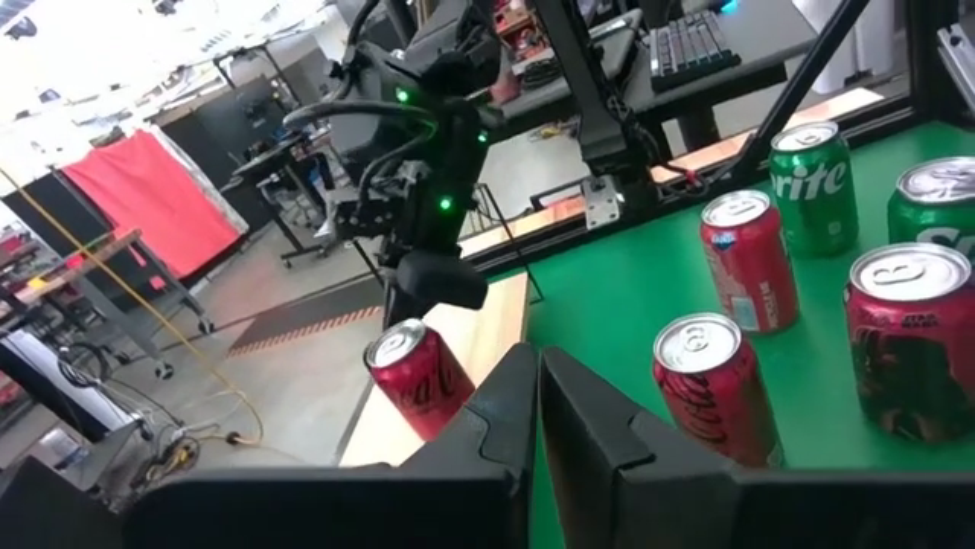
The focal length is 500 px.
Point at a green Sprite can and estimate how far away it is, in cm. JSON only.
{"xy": [811, 174], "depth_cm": 45.5}
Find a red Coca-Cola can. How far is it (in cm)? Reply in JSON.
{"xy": [750, 266], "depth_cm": 41.1}
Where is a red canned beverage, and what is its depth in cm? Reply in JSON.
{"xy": [421, 378], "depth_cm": 39.8}
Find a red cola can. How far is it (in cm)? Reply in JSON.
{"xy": [706, 360], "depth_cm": 30.1}
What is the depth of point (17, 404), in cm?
396.0
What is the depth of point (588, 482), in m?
0.07
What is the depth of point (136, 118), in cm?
488.6
